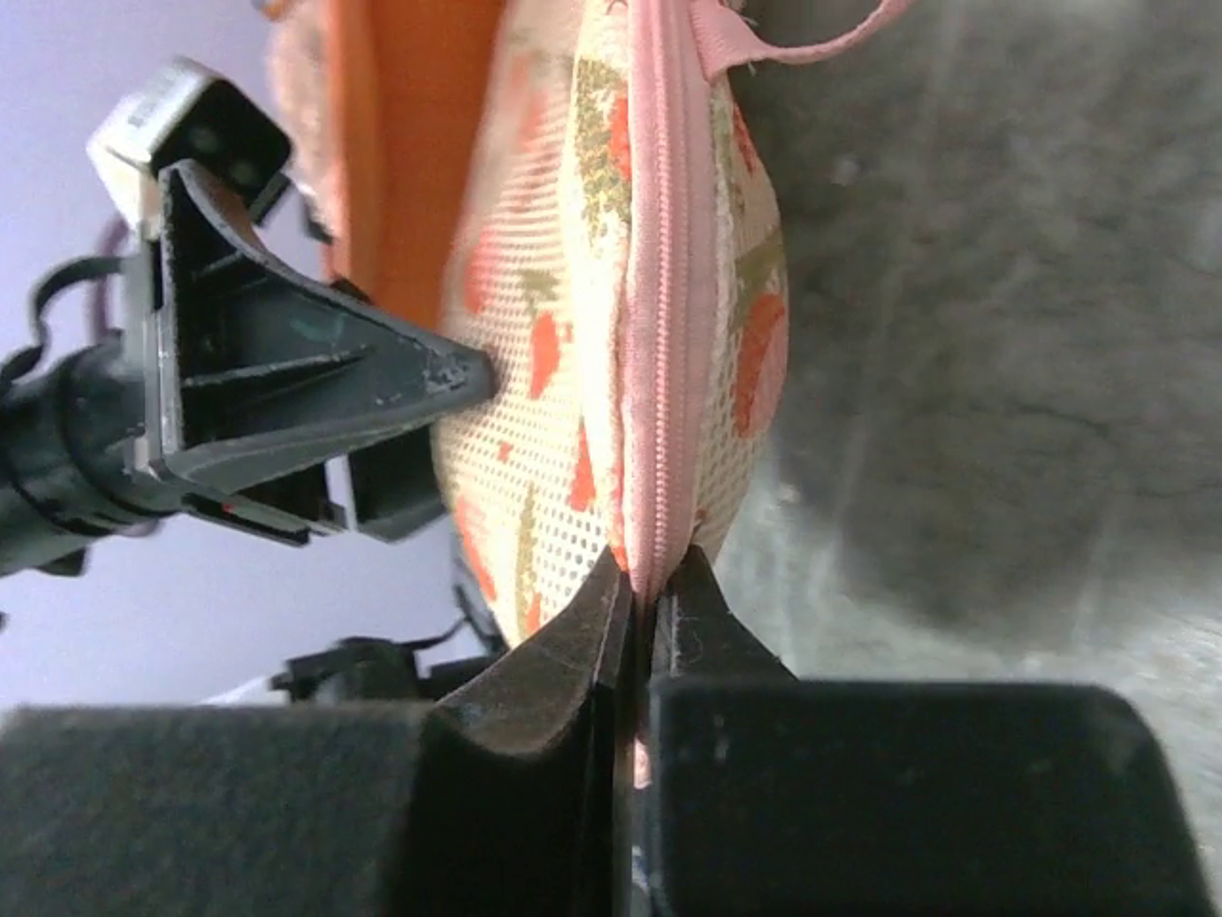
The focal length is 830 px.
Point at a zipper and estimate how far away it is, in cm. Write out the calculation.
Position in the image: (669, 314)
Edge pixels: (626, 298), (714, 301)
Size in pixels = √((714 - 626)² + (301 - 298)²) = 88 px
Physical size ≈ 1.2 cm
Depth = focal length · physical size / size in pixels = 830 · 1.2 / 88 = 11.3 cm
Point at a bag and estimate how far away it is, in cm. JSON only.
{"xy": [619, 281], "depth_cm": 11.7}
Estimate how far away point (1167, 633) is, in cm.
14.3
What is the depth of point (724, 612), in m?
0.105
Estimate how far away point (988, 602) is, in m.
0.181
